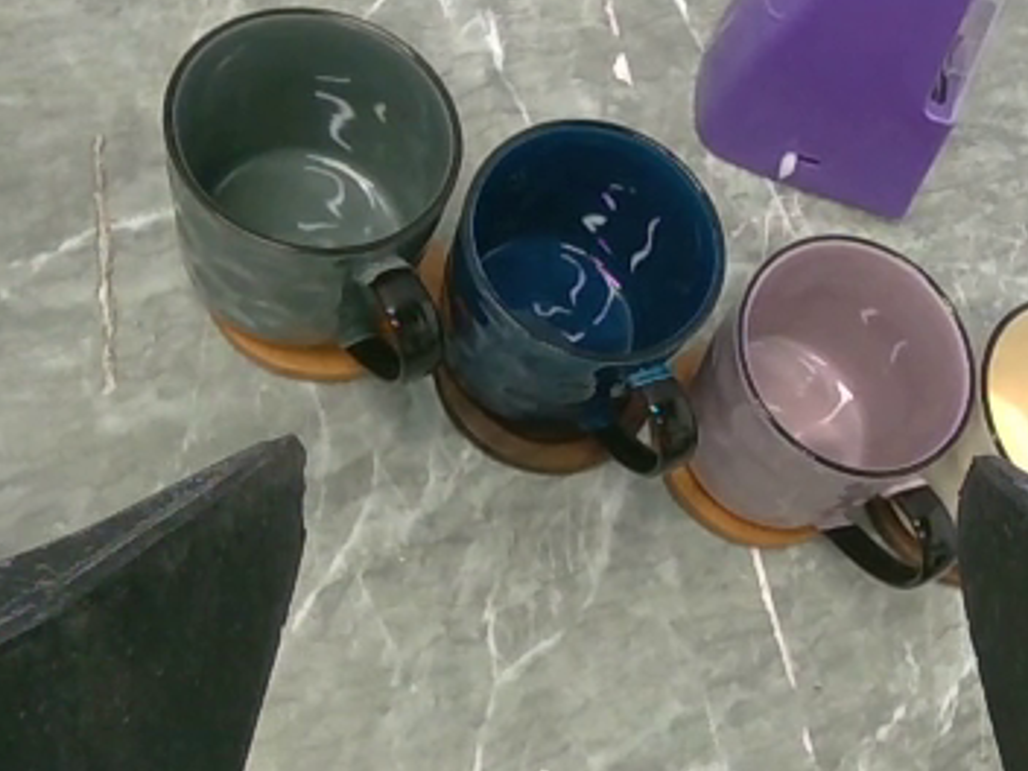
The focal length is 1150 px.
If someone blew on the dark green-grey cup located at (311, 129) from the side facing the middle of the photo, which way would it drift in the image, right or left? -> left
Suppose someone at the camera is told the lilac cup located at (836, 384) is rightward of the navy cup located at (591, 232). Were they told the truth? -> yes
If every pixel's x is replaced by the image width minus x, which side of the navy cup located at (591, 232) does the lilac cup located at (836, 384) land on, right or left? -> left
Dragging the dark green-grey cup located at (311, 129) to the left in the image: toward the centre or away from the centre? -> away from the centre
